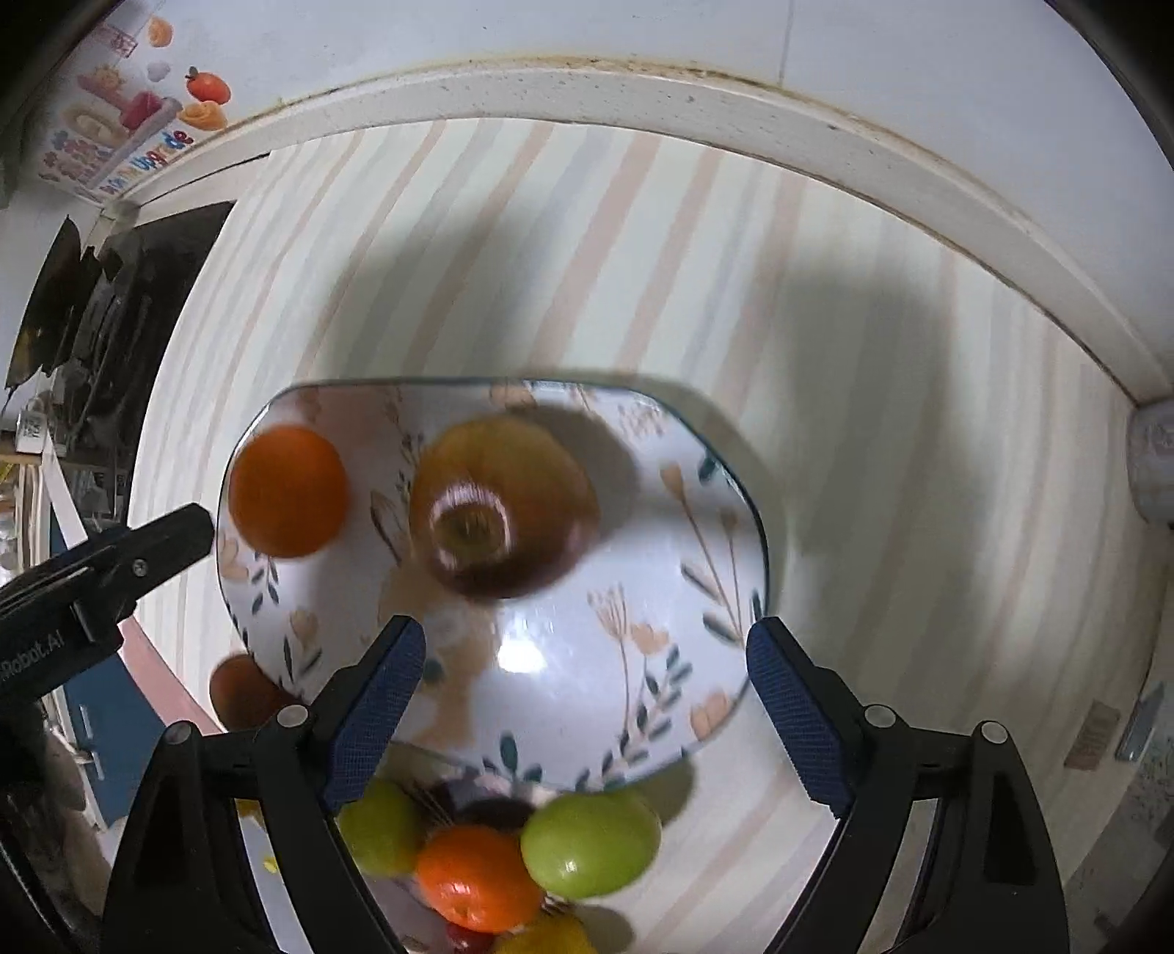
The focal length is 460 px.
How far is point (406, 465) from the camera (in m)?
0.193
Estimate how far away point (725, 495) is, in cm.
15.1
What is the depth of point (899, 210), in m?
0.160
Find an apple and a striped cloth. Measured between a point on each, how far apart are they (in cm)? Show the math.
Apple: pixel (505, 505), depth ~ 12.5 cm
Striped cloth: pixel (558, 257), depth ~ 19.4 cm
Gap in the image plane ~ 11.7 cm
Depth gap = 19.4 - 12.5 = 6.9 cm
Distance = sqrt(gap in the image plane**2 + depth gap**2) = sqrt(11.7**2 + 6.9**2) = 13.6 cm
